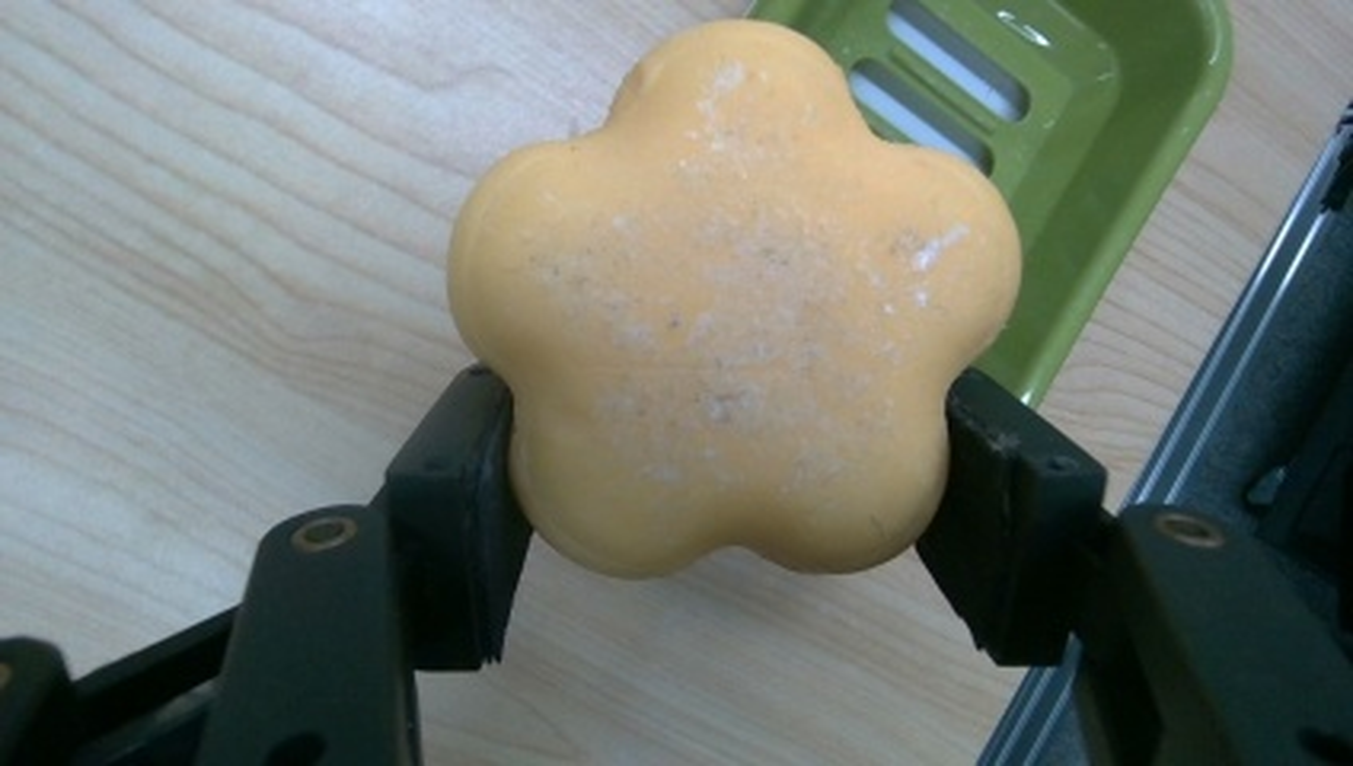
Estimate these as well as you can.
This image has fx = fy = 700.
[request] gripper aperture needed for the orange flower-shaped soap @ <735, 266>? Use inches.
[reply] 2.4
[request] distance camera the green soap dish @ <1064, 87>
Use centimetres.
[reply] 17.0
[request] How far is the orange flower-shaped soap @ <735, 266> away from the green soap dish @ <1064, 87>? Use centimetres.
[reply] 14.7
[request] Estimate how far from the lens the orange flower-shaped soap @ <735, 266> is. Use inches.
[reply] 2.8
